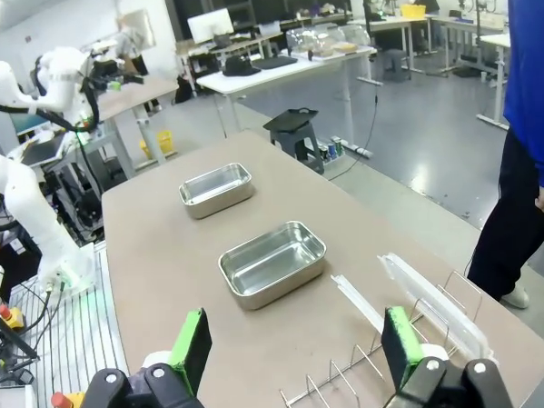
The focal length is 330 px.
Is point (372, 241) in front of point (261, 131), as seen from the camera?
yes
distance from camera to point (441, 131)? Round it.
2.8 meters
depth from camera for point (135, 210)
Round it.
0.9 meters
